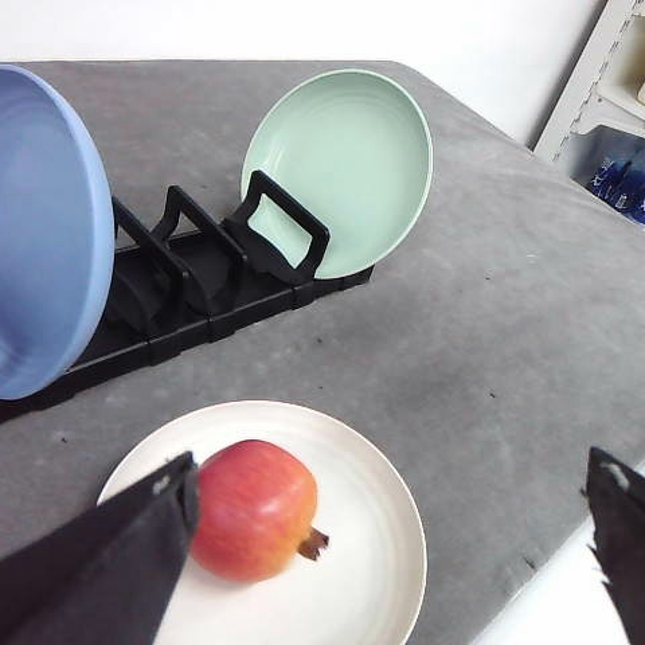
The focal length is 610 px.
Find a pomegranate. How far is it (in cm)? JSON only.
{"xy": [258, 491], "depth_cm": 34.7}
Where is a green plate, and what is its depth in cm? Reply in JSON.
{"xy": [344, 141], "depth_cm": 60.1}
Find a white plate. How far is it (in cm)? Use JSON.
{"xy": [359, 597], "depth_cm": 38.4}
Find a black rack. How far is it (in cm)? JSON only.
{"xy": [195, 303], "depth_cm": 49.1}
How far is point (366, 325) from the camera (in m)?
0.585
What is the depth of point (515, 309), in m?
0.685
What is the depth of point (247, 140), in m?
0.765
